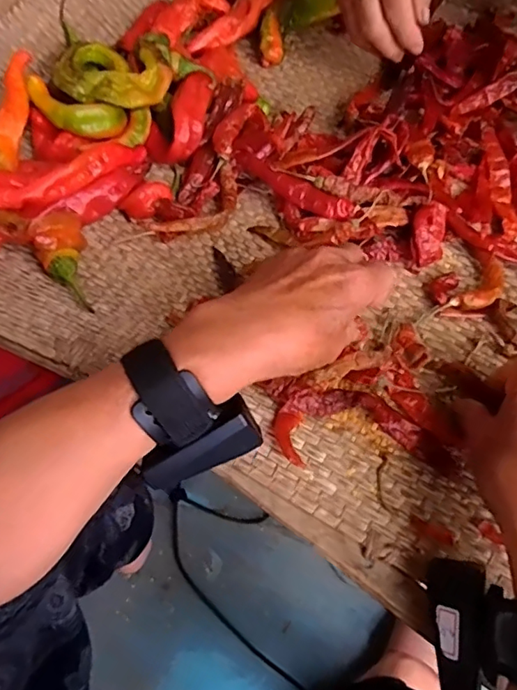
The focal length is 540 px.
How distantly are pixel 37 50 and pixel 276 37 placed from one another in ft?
0.679

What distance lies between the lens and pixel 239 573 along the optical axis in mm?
703

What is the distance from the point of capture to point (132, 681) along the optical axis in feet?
2.159

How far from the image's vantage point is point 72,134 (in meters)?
0.410

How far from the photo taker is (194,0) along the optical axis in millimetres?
475

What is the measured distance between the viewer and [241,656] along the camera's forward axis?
2.210 feet

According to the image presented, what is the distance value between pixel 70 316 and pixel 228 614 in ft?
1.605

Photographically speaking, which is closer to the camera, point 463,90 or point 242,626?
point 463,90

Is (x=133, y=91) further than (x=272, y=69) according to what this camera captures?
No

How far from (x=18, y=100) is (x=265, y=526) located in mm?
565

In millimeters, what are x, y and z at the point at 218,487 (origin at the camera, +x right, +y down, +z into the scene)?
(-54, 194, 733)

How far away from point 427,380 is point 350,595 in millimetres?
418

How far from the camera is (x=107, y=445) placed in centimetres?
26.3

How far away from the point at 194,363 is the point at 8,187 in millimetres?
204

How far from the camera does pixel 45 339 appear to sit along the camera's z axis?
35.6 centimetres

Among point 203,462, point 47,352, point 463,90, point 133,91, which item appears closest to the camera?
point 203,462

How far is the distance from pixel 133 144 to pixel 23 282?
0.139 meters

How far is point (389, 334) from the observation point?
39.2cm

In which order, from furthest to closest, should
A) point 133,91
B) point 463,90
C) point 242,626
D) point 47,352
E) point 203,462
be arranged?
point 242,626 → point 463,90 → point 133,91 → point 47,352 → point 203,462

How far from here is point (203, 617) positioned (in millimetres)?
686

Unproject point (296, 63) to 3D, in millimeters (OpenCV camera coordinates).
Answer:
(37, -270, 516)

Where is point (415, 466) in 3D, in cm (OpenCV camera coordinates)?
(10.4, 8.0, 35.3)
